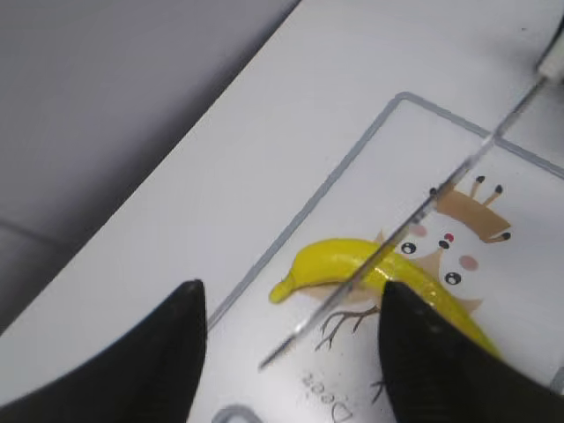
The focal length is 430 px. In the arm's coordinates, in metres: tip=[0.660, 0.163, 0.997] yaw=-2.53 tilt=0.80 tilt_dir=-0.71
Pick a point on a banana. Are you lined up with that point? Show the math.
Banana: pixel (330, 260)
Spot straight below the gripper: (363, 360)
Error right in the image ≈ -0.017 m
Error up in the image ≈ 0.069 m
Image right, in the arm's axes = (cos(yaw), sin(yaw)) = (cos(-2.53), sin(-2.53)) = (-0.819, -0.574)
Image up, in the arm's axes = (-sin(yaw), cos(yaw)) = (0.574, -0.819)
Move = error right × image right + error up × image up = -0.017 × (-0.819, -0.574) + 0.069 × (0.574, -0.819) = (0.054, -0.047) m
New position = tip + move = (0.660, 0.163) + (0.054, -0.047) = (0.714, 0.116) m
Length of the move = √(0.054² + (-0.047)²) = 0.072 m
Lined up (within 0.02 m)? 0.072 ≥ 0.02, so no
